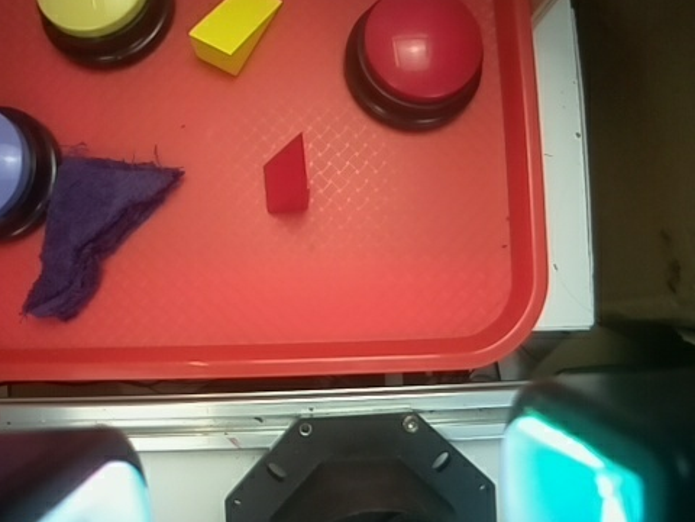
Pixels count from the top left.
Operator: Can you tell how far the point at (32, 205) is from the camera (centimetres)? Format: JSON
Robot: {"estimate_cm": 25.8}
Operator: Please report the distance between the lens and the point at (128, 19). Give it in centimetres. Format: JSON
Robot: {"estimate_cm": 26.3}
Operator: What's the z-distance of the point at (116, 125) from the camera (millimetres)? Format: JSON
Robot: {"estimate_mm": 279}
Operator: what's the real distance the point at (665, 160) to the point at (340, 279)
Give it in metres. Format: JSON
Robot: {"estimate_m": 0.210}
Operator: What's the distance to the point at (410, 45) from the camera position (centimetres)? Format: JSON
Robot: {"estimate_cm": 26.4}
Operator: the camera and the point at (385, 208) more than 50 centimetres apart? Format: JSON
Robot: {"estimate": false}
